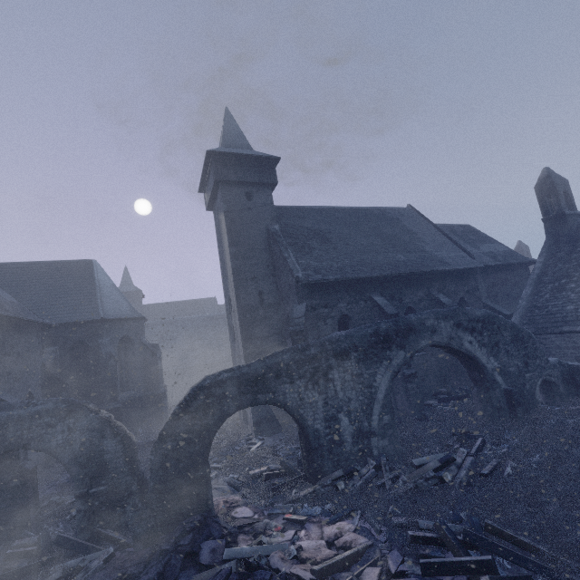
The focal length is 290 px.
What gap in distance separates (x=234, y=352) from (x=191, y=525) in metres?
10.2

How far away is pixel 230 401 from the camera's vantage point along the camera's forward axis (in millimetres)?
8414

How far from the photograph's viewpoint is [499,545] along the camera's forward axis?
542cm

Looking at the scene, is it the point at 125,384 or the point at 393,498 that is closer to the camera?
the point at 393,498

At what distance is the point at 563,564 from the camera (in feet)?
16.8

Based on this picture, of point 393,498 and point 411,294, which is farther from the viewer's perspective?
point 411,294

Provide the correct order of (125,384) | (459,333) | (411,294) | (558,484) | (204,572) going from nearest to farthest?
(204,572) < (558,484) < (459,333) < (411,294) < (125,384)

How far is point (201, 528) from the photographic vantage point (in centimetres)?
717

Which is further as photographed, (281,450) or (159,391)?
(159,391)

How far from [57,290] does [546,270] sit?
30.7 meters

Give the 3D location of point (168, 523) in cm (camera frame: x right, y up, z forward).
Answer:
(-315, -603, 750)

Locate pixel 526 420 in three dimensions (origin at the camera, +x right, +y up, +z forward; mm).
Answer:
(8967, -4974, 11016)

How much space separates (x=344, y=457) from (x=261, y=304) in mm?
8652

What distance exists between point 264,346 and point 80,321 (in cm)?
1135

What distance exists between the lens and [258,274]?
1605 centimetres

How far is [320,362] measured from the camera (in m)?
9.43

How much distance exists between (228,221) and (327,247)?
227 inches

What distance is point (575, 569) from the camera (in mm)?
4961

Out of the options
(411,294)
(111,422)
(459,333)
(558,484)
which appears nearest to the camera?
(558,484)

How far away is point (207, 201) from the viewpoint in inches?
738

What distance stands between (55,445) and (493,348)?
15.2m

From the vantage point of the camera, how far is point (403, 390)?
13844 mm

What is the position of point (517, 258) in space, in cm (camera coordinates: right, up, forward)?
(1678, 231, 2144)
